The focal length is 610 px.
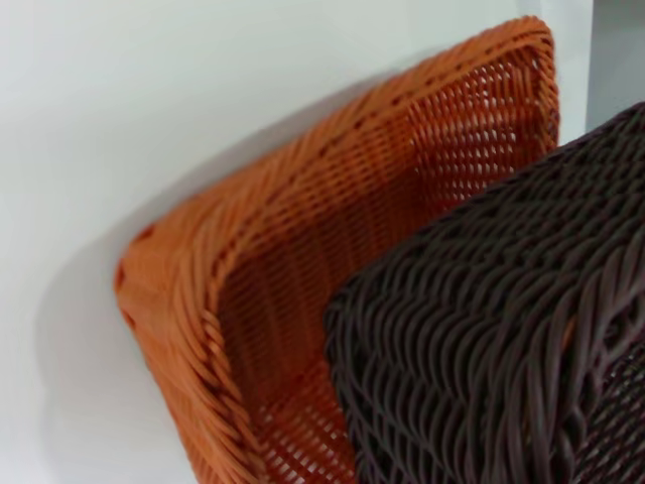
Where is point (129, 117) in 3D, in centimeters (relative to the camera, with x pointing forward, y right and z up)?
(25.8, -8.4, 5.3)

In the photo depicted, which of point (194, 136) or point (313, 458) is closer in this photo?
point (194, 136)

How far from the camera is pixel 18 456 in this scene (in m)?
0.248

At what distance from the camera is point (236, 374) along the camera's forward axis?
31.7 centimetres

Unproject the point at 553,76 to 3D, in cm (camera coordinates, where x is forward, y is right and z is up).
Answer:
(36.5, 13.3, 9.9)

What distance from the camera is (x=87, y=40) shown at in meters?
0.239

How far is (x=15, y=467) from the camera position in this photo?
0.811 feet

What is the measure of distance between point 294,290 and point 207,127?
0.105 meters

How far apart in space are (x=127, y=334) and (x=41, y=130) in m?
0.096

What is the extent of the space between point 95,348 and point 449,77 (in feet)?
0.662

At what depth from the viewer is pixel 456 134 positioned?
1.313 ft

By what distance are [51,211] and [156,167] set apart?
1.96 inches

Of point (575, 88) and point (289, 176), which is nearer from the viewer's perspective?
point (289, 176)

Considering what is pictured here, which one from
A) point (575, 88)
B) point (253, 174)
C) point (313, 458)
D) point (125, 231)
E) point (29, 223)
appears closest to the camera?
point (253, 174)

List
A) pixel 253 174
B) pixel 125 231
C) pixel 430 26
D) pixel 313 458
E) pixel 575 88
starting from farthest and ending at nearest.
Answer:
1. pixel 575 88
2. pixel 430 26
3. pixel 313 458
4. pixel 125 231
5. pixel 253 174

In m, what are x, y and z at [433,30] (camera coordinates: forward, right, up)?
(0.421, 0.072, 0.146)

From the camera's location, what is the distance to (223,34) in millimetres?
287

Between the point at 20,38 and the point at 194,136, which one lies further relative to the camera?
the point at 194,136

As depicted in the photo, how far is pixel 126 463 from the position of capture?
0.289m

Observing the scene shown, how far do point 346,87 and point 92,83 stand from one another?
159 millimetres

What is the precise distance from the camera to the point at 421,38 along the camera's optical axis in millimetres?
412

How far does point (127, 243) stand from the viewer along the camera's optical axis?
26.8 cm

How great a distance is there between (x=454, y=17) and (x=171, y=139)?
0.253 metres
